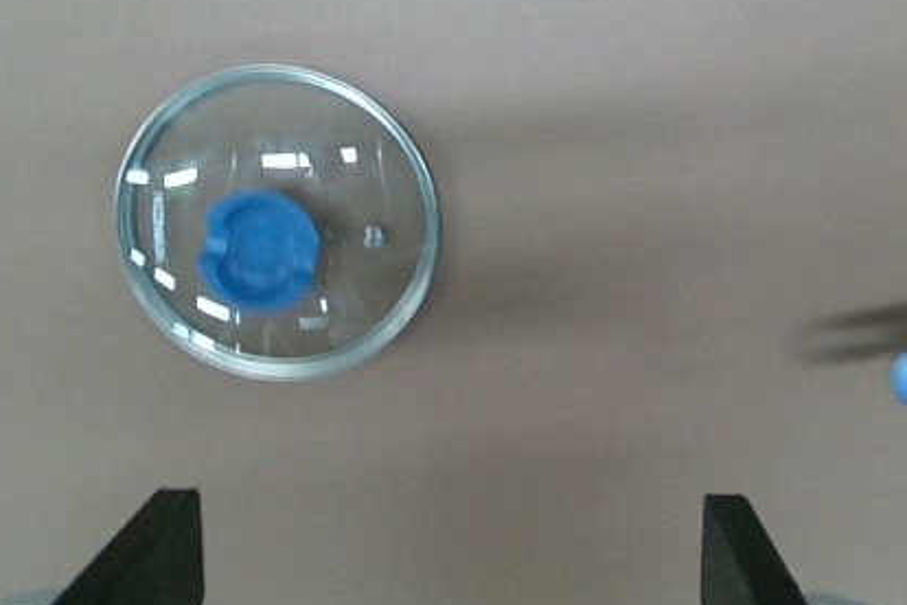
**Question:** Does the blue knob near 257,259 measure wider than 0.13 m across?
**Answer:** no

